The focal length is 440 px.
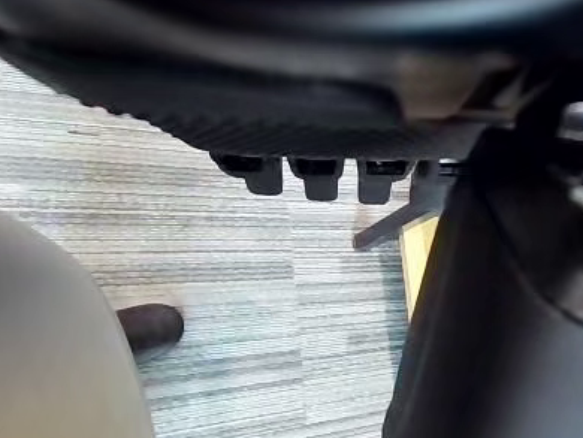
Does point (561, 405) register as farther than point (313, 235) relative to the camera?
No

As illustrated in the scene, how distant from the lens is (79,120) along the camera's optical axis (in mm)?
583

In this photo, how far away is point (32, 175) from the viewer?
0.556 metres

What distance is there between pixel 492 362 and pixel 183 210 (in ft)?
1.869

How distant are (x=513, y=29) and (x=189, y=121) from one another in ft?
0.141

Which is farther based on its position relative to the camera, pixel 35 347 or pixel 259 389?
pixel 259 389

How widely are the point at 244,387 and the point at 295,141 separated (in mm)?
551

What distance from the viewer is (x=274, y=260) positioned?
613 mm

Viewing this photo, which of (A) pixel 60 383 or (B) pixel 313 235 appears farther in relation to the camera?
(B) pixel 313 235

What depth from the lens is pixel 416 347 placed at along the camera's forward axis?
0.061 m

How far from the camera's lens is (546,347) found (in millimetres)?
43

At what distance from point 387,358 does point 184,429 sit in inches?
11.16

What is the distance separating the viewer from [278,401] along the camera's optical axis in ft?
1.886

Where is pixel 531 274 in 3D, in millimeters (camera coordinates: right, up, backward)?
(25, -6, -44)

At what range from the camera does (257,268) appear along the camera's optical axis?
23.81 inches

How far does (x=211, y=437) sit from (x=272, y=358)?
11.5cm

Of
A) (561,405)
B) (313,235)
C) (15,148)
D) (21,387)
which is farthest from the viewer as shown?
(313,235)

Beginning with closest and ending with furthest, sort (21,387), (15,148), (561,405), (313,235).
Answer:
(561,405) → (21,387) → (15,148) → (313,235)

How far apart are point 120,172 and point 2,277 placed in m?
0.440

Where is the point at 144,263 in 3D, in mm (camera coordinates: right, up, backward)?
(-174, -56, -568)

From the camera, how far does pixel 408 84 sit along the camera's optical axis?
5.1cm

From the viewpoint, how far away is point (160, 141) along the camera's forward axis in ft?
1.984

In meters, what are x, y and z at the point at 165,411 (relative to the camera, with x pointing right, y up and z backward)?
(-0.145, -0.227, -0.539)
